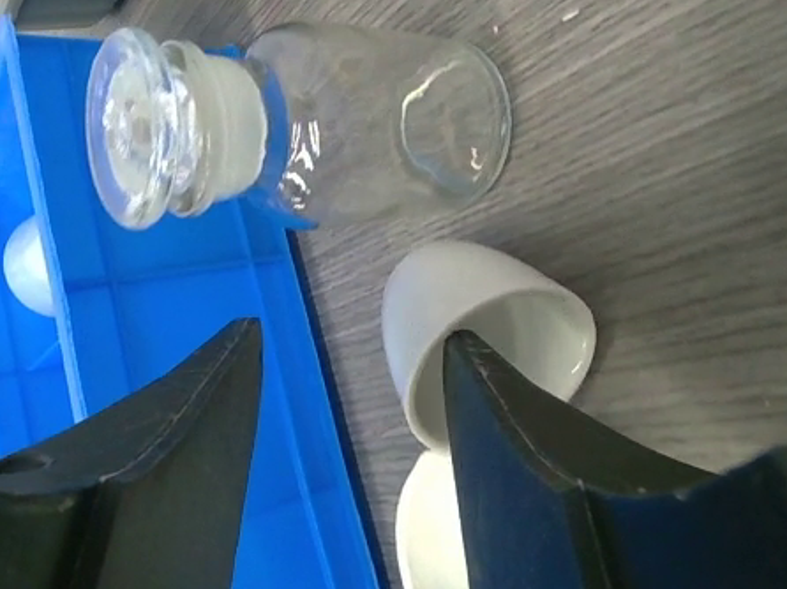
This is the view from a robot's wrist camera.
Taking the blue tray located at (142, 298) as the fixed target, in which direction, right or left, must the bottle located at (334, 124) travel within the frame?
(a) left
(b) right
a

Is the bottle located at (334, 124) more than 3 centimetres wide?
(a) Yes
(b) No
a

For the blue tray located at (142, 298) to reach the bottle located at (334, 124), which vertical direction in the image does it need to move?
(a) down
(b) up
b

